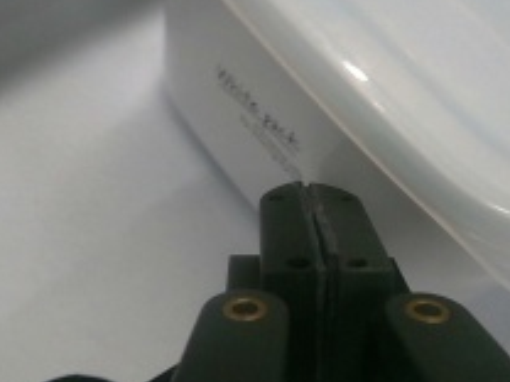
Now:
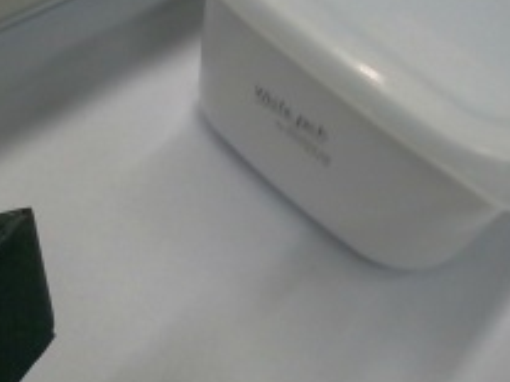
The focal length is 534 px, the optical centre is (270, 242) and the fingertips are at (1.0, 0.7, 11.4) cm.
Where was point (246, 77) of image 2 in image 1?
[210, 54]
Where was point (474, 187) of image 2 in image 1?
[471, 250]
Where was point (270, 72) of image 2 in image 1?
[236, 53]
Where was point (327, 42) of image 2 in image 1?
[307, 31]
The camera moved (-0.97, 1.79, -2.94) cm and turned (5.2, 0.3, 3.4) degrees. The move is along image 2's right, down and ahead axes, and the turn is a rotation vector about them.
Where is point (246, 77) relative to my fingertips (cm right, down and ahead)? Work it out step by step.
Same point in image 1: (210, 54)
Lens distortion: small
Corrected for the turn = (210, 54) rotated by (-5.2, -0.3, -3.4) degrees = (199, 111)
Disparity in x = 199 - 246 = -47 px
Pixels from centre = 199 - 270 = -71 px
Depth = (focal length × move right - pixels from centre × move ahead) / disparity = (534 × (-0.97) - (-71) × (-2.94)) / (-47) = (-517.98 - 208.74) / (-47) = -726.72 / (-47) = 15.5 cm
Right of the camera = (x - centre x) × depth / focal length = (246 - 270) × 15.5 / 534 = -0.7 cm
Down from the camera = (y - centre y) × depth / focal length = (77 - 242) × 15.5 / 534 = -4.8 cm
Offset = (right, down, depth) - fingertips = (-0.7, -4.8, 15.5) - (1.0, 0.7, 11.4) = (-1.7, -5.5, 4.1) cm
If I closed now, would that point be between the fingertips? no
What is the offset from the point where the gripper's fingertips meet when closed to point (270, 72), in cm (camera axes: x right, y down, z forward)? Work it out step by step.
Same point in image 1: (236, 53)
Lens distortion: small
Corrected for the turn = (236, 53) rotated by (-5.2, -0.3, -3.4) degrees = (225, 108)
Disparity in x = 225 - 270 = -45 px
Pixels from centre = 225 - 270 = -45 px
Depth = (focal length × move right - pixels from centre × move ahead) / disparity = (534 × (-0.97) - (-45) × (-2.94)) / (-45) = (-517.98 - 132.3) / (-45) = -650.28 / (-45) = 14.5 cm
Right of the camera = (x - centre x) × depth / focal length = (270 - 270) × 14.5 / 534 = 0.0 cm
Down from the camera = (y - centre y) × depth / focal length = (72 - 242) × 14.5 / 534 = -4.6 cm
Offset = (right, down, depth) - fingertips = (0.0, -4.6, 14.5) - (1.0, 0.7, 11.4) = (-1.0, -5.3, 3.1) cm
If I closed now, would that point be between the fingertips? no
